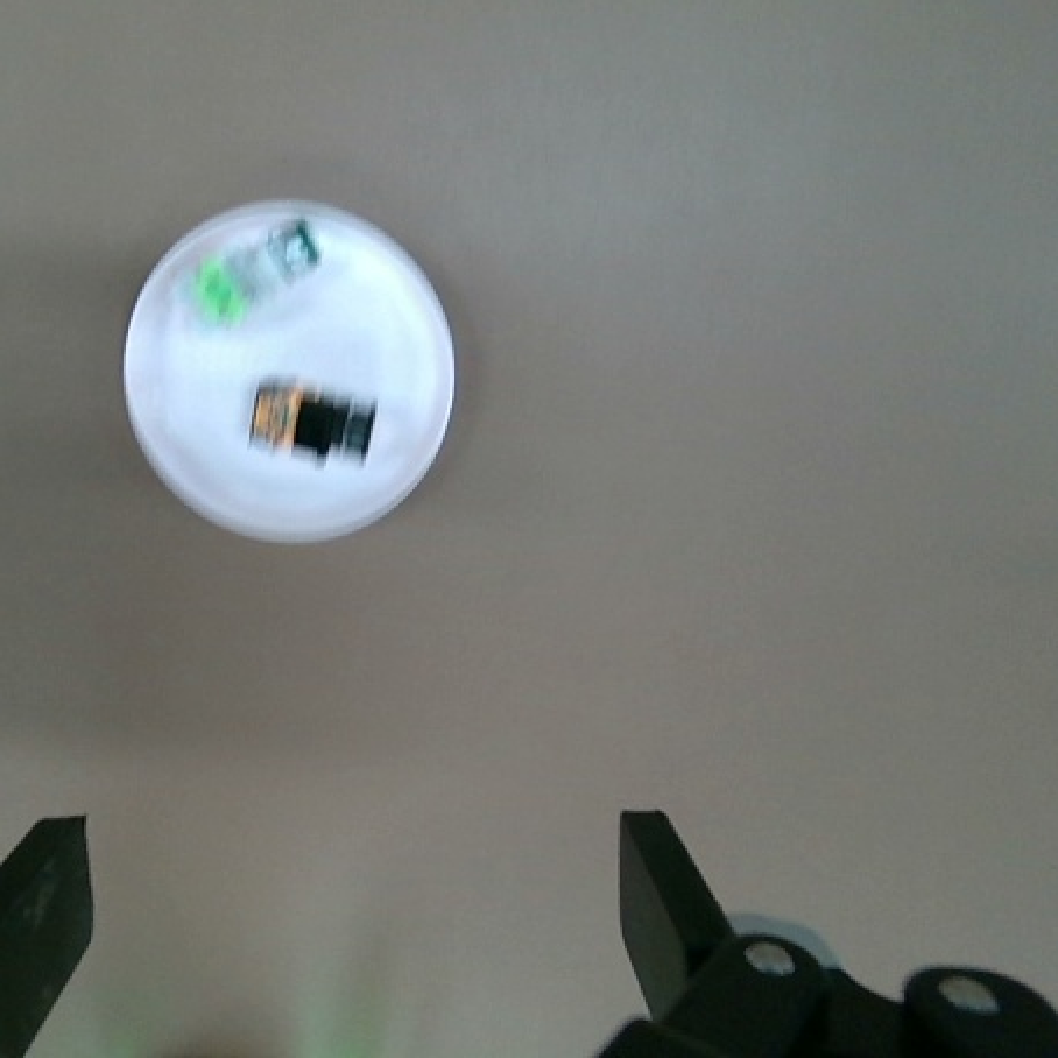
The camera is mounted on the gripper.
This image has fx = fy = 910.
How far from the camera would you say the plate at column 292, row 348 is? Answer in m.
0.512

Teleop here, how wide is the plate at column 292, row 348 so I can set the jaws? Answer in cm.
18.5

